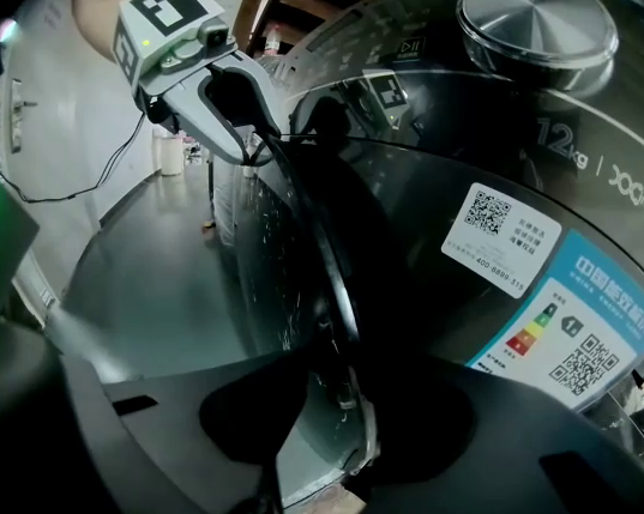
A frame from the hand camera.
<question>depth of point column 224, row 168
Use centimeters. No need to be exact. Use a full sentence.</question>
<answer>The distance from the camera to point column 224, row 168 is 77 centimeters.</answer>
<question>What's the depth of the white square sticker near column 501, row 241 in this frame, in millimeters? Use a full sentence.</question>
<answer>The depth of the white square sticker near column 501, row 241 is 55 millimeters.</answer>
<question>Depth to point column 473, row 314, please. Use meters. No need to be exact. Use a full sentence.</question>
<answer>Looking through the camera, point column 473, row 314 is about 0.07 meters away.</answer>
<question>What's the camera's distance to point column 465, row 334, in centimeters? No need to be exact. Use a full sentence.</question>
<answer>Looking through the camera, point column 465, row 334 is about 7 centimeters away.</answer>
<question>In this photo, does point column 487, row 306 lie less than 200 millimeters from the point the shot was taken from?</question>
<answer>yes</answer>
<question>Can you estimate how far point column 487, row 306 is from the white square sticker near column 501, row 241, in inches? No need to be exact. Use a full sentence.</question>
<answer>The actual distance between the white square sticker near column 501, row 241 and point column 487, row 306 is close to 1 inch.</answer>
